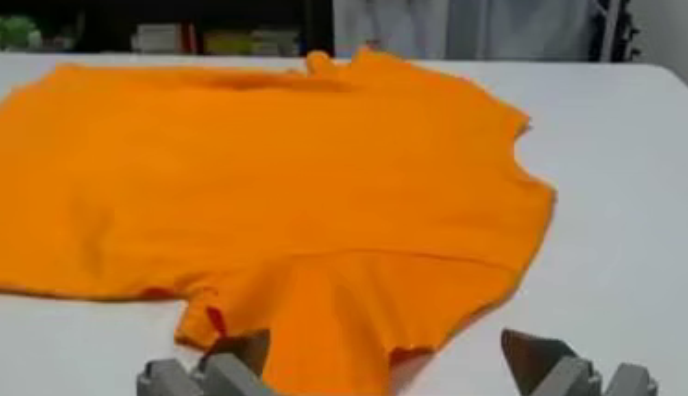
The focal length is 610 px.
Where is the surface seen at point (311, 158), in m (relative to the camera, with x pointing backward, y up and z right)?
(-0.507, 0.033, -0.027)

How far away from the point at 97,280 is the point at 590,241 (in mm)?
312

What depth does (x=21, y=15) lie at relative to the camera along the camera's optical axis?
1895 mm

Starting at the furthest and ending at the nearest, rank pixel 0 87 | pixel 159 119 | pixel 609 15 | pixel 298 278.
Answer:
1. pixel 609 15
2. pixel 0 87
3. pixel 159 119
4. pixel 298 278

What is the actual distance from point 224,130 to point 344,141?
0.116 meters

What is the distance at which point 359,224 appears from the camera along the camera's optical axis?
414mm

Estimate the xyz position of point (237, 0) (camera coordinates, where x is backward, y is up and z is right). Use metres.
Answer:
(-1.943, 0.629, -0.339)

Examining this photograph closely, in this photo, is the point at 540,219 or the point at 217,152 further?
the point at 217,152

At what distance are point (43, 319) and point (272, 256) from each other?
0.439 ft

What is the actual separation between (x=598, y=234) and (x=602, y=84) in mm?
323

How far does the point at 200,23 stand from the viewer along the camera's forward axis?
6.528 feet

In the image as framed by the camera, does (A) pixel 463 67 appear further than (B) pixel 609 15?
No

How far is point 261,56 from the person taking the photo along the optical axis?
1898 millimetres

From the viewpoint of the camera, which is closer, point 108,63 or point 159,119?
point 159,119

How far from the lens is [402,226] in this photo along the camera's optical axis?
414 mm

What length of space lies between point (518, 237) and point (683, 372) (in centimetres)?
13.0

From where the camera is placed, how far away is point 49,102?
0.639 m

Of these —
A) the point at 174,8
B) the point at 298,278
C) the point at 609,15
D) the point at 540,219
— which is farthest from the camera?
the point at 174,8

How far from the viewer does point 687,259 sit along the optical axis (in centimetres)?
37.1

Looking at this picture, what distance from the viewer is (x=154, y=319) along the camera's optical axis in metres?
0.338

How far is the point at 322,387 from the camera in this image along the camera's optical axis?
284 mm

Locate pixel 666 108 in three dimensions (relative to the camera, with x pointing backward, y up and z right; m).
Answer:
(-0.594, 0.089, 0.322)

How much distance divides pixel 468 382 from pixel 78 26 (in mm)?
2052
